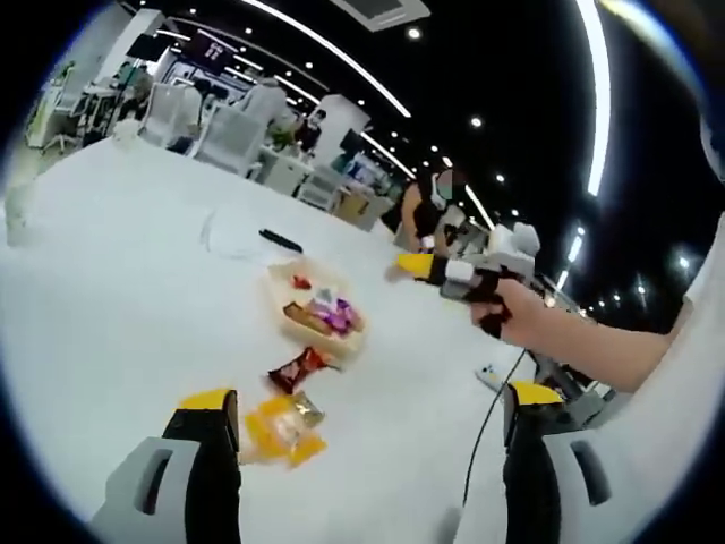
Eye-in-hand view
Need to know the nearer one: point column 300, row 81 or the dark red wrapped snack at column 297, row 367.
The dark red wrapped snack at column 297, row 367.
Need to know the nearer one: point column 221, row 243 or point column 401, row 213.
Point column 221, row 243.
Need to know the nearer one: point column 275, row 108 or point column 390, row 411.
Point column 390, row 411.
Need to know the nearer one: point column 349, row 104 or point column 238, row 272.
Point column 238, row 272.
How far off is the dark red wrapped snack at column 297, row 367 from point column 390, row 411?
Around 5.9 in.
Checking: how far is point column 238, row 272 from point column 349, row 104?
Around 228.4 in.
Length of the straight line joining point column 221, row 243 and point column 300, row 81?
Around 240.4 in.
